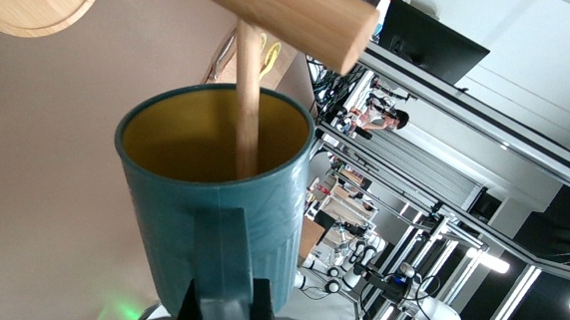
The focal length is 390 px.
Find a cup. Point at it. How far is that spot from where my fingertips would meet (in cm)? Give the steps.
Where the fingertips would meet: at (229, 299), depth ≈ 16.4 cm
Cup: at (216, 209), depth ≈ 13.2 cm
Ahead = object depth − fingertip depth = 13.2 − 16.4 = -3.2 cm
Right of the fingertips ≈ -0.2 cm
Down from the fingertips ≈ -4.3 cm
Distance = √(ahead² + right² + down²) = √((-3.2)² + (-0.2)² + (-4.3)²) = 5.4 cm
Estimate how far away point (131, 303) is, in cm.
108.8
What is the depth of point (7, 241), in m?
0.492
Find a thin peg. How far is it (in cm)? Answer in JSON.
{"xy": [247, 100], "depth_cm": 16.4}
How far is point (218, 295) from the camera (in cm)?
11.8
